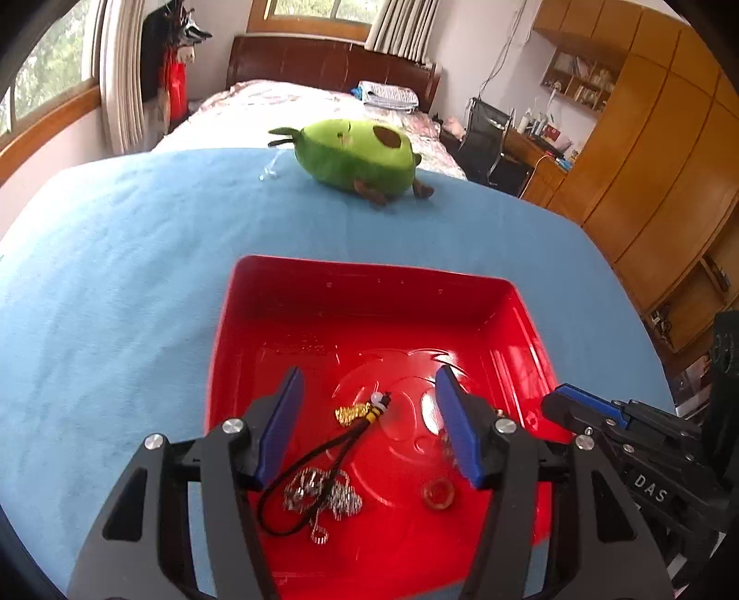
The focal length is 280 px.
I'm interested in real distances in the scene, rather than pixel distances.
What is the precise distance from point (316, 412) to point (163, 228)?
27.4 centimetres

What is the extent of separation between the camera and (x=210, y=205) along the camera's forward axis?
0.303 meters

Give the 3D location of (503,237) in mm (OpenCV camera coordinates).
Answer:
(215, -108, 423)

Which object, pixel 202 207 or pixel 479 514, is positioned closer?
pixel 479 514

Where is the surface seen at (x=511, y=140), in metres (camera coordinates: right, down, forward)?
(1.215, -1.435, 1.978)

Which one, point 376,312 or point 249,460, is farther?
point 376,312

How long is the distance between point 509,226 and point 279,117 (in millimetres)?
1481

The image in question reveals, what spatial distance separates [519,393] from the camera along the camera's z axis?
0.742ft

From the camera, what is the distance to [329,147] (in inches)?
12.58

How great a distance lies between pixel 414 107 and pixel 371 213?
1.926 meters

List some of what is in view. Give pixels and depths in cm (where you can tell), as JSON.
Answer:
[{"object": "gold charm", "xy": [358, 413], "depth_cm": 20.2}, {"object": "amber ring", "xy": [438, 494]}, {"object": "blue cloth", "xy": [116, 277]}, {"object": "red tray", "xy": [370, 286], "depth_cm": 22.3}, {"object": "silver chain", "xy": [346, 501]}, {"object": "green avocado plush", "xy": [356, 155], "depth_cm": 32.8}]

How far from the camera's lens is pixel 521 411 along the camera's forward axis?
0.219 meters

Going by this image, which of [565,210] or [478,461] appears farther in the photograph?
[565,210]

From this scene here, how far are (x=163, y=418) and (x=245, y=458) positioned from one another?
15.2 cm

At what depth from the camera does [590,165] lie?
1311 millimetres

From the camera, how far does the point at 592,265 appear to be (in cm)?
50.5

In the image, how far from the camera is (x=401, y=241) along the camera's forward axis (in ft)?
1.120

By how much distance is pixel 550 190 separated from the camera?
168.6cm
